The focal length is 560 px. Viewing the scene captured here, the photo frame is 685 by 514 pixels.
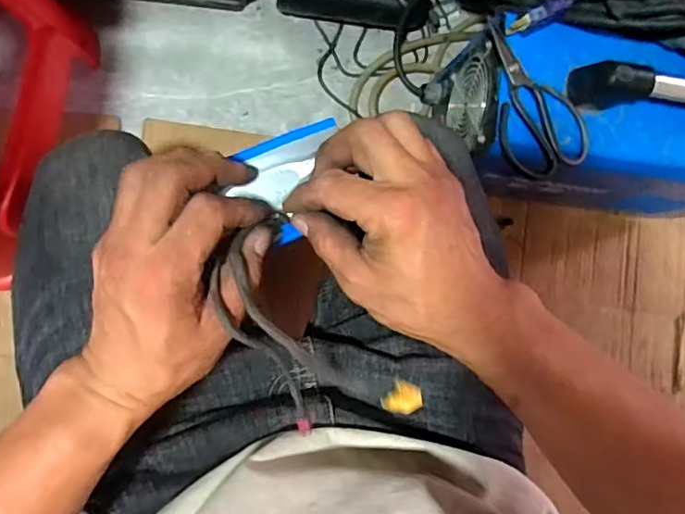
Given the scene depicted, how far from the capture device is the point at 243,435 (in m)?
0.401

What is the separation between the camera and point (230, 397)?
43.7cm

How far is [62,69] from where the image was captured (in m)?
0.589

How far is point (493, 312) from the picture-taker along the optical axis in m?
0.327

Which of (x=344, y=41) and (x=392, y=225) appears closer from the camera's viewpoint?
(x=392, y=225)

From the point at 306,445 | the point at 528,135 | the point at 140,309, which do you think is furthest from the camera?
the point at 528,135

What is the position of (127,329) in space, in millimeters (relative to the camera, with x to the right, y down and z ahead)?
(-121, 40, 309)

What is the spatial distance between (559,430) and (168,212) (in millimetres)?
251

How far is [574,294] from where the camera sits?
83.1 cm

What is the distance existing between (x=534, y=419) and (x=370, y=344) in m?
0.165

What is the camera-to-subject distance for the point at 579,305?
0.832m

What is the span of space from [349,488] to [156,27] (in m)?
0.636

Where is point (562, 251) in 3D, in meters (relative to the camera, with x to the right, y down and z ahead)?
(0.319, -0.010, 0.824)

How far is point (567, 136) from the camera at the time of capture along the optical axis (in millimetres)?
562

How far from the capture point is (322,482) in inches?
13.79

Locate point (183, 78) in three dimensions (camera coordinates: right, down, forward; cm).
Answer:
(-21.4, -24.1, 72.9)

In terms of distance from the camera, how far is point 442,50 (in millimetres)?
790

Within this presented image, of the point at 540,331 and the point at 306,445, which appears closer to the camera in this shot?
the point at 540,331

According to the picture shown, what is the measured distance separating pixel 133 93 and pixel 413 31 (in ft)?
1.304

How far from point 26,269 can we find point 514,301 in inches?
15.22

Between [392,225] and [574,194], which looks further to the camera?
[574,194]

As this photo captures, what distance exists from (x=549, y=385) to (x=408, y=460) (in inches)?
5.79

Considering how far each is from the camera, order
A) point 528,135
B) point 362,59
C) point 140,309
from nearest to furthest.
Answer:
1. point 140,309
2. point 528,135
3. point 362,59
